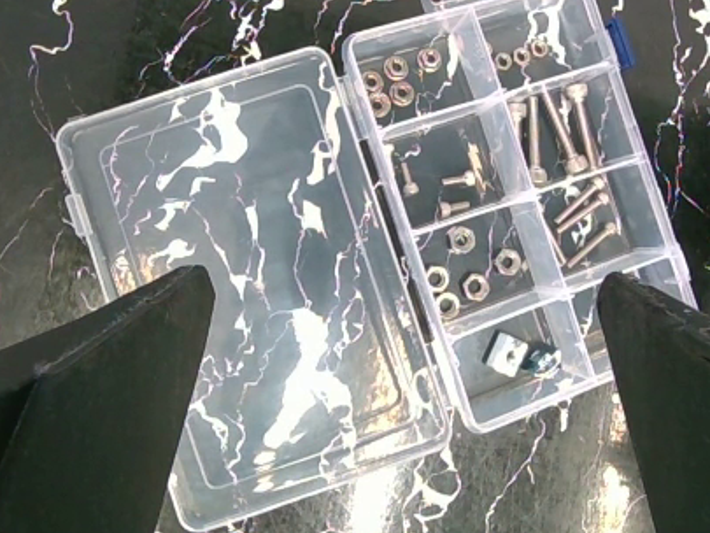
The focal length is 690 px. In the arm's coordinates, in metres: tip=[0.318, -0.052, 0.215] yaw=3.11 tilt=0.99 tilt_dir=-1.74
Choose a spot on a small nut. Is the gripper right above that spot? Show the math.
Small nut: pixel (475, 290)
Spot straight below the gripper: (324, 280)
Error right in the image ≈ 0.080 m
Error up in the image ≈ -0.004 m
Image right, in the arm's axes = (cos(yaw), sin(yaw)) = (cos(3.11), sin(3.11)) = (-1.000, 0.032)
Image up, in the arm's axes = (-sin(yaw), cos(yaw)) = (-0.032, -1.000)
Move = error right · image right + error up · image up = 0.080 · (-1.000, 0.032) + (-0.004) · (-0.032, -1.000) = (-0.080, 0.007) m
Goal = tip + move = (0.318, -0.052) + (-0.080, 0.007) = (0.238, -0.045) m
Distance to move = √((-0.080)² + 0.007²) = 0.080 m
Lined up (within 0.02 m)? 0.080 ≥ 0.02, so no
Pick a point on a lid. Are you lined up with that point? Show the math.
Lid: pixel (230, 172)
Spot straight below the gripper: (324, 280)
Error right in the image ≈ -0.048 m
Error up in the image ≈ 0.054 m
Image right, in the arm's axes = (cos(yaw), sin(yaw)) = (cos(3.11), sin(3.11)) = (-1.000, 0.032)
Image up, in the arm's axes = (-sin(yaw), cos(yaw)) = (-0.032, -1.000)
Move = error right · image right + error up · image up = -0.048 · (-1.000, 0.032) + 0.054 · (-0.032, -1.000) = (0.046, -0.056) m
Goal = tip + move = (0.318, -0.052) + (0.046, -0.056) = (0.364, -0.108) m
Distance to move = √(0.046² + (-0.056)²) = 0.072 m
Lined up (within 0.02 m)? 0.072 ≥ 0.02, so no
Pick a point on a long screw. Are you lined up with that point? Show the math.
Long screw: pixel (574, 160)
Spot straight below the gripper: (324, 280)
Error right in the image ≈ 0.132 m
Error up in the image ≈ 0.066 m
Image right, in the arm's axes = (cos(yaw), sin(yaw)) = (cos(3.11), sin(3.11)) = (-1.000, 0.032)
Image up, in the arm's axes = (-sin(yaw), cos(yaw)) = (-0.032, -1.000)
Move = error right · image right + error up · image up = 0.132 · (-1.000, 0.032) + 0.066 · (-0.032, -1.000) = (-0.134, -0.062) m
Goal = tip + move = (0.318, -0.052) + (-0.134, -0.062) = (0.184, -0.114) m
Distance to move = √((-0.134)² + (-0.062)²) = 0.148 m
Lined up (within 0.02 m)? 0.148 ≥ 0.02, so no
